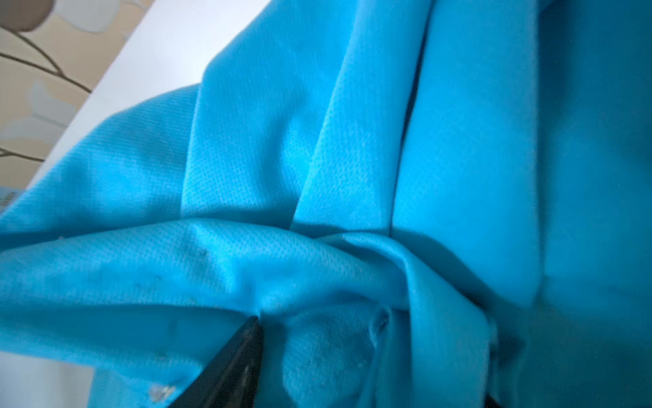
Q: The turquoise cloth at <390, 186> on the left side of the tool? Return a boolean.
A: false
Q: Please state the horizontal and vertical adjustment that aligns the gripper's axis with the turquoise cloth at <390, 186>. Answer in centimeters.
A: Move 2.1 centimeters to the right and 5.6 centimeters up.
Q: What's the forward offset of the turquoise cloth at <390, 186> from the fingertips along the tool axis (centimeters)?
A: Close to 1.0 centimeters.
